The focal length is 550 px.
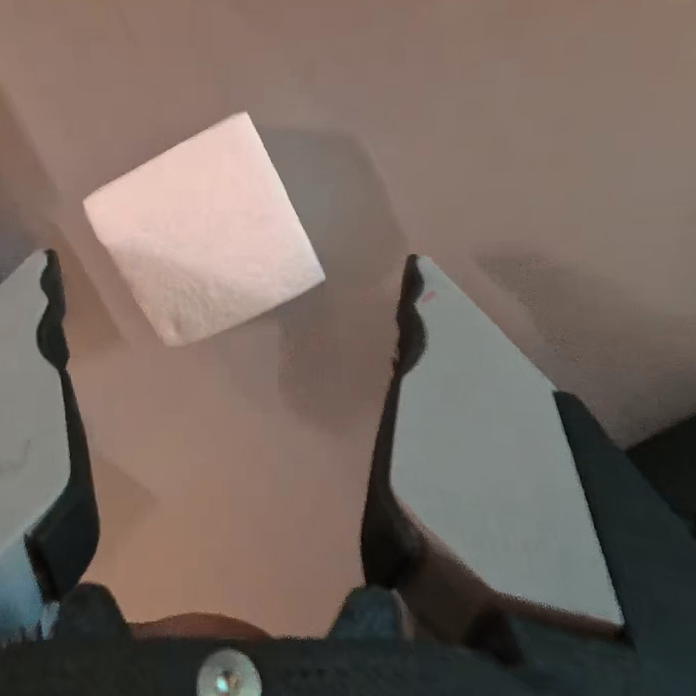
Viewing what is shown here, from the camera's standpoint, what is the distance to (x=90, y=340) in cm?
18.6

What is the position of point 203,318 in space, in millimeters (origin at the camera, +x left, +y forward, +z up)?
(40, 141, 8)

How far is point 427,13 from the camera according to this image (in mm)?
173

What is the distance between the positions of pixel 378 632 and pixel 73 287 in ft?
0.535

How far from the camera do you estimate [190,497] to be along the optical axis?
213mm

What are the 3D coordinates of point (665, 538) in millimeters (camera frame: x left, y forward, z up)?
(-37, 78, -22)

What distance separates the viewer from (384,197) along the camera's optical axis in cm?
18.9

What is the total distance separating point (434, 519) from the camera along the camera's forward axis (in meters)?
0.074

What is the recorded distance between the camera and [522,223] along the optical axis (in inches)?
7.89

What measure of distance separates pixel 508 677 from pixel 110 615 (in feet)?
0.128

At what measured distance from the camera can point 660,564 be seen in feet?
0.246

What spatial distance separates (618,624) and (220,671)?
43 mm

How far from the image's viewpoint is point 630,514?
0.080 metres

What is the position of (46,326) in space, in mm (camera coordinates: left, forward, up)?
(56, 93, 4)

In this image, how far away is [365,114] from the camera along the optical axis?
17.9 cm
